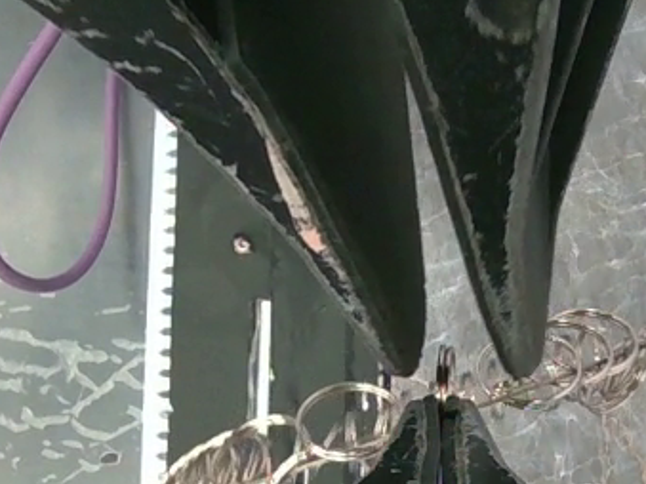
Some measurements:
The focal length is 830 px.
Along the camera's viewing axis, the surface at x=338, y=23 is 125 millimetres out.
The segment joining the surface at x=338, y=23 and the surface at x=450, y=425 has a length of 63 millimetres.
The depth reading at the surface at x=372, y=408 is 426 millimetres.
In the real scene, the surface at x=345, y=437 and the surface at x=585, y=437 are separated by 125 millimetres, point to point.
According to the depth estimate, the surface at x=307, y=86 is 115 millimetres from the camera.
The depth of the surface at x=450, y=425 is 127 millimetres.
